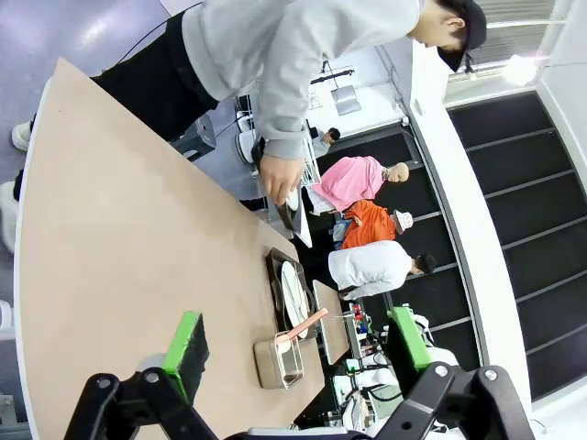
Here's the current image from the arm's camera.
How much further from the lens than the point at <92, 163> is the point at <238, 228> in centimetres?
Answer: 45 centimetres
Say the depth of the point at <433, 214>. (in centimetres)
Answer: 448 centimetres
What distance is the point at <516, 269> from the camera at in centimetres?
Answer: 372 centimetres
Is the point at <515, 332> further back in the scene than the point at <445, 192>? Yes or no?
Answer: No
